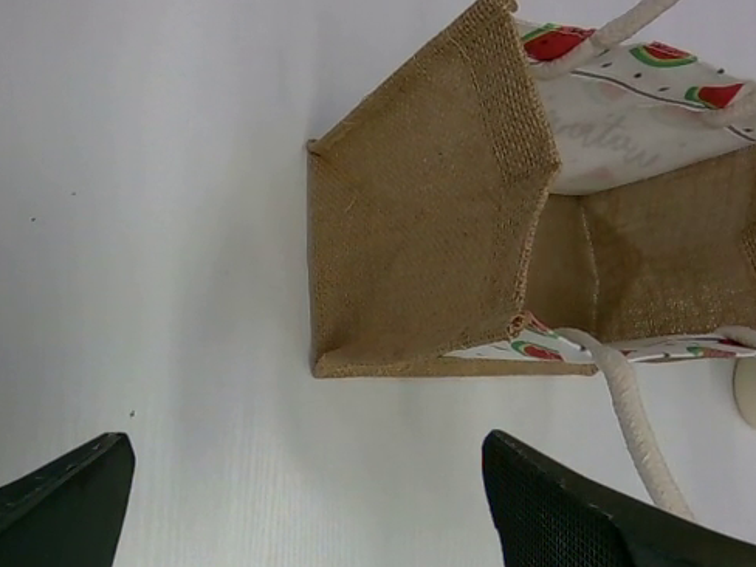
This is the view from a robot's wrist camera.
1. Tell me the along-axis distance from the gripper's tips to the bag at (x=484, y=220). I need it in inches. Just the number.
4.2
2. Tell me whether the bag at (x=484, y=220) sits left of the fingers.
No.
